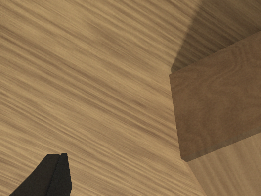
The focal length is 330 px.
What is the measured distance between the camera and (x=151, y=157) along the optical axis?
0.578 feet

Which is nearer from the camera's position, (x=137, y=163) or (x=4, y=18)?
(x=4, y=18)

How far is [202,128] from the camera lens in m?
0.105

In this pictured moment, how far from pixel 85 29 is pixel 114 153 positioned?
6.8 cm

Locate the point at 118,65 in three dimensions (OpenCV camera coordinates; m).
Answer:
(-0.006, -0.015, 0.151)

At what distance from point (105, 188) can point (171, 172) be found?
3.8cm

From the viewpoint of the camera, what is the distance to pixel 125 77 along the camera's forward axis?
0.154 metres

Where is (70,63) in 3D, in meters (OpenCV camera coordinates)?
(-0.027, -0.016, 0.152)

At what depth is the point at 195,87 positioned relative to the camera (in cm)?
12.9

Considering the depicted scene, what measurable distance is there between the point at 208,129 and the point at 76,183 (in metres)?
0.107

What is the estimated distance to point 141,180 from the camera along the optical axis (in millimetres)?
185

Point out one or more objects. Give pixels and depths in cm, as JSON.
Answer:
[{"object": "cube", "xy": [253, 122], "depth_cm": 9.5}]

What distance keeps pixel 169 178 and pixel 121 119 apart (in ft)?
0.151

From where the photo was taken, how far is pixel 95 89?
0.158m

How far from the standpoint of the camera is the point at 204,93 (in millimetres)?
122

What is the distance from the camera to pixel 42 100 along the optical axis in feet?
0.530
